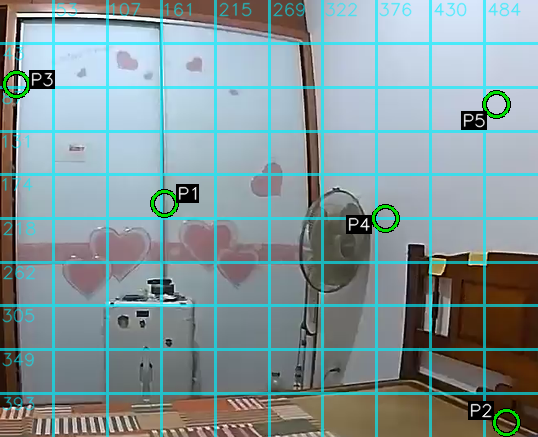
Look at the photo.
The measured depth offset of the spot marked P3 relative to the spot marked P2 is 71 cm.
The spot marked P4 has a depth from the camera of 216 cm.
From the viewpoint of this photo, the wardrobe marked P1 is 235 cm away.
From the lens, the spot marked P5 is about 156 cm away.
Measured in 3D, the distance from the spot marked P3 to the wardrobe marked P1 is 92 cm.
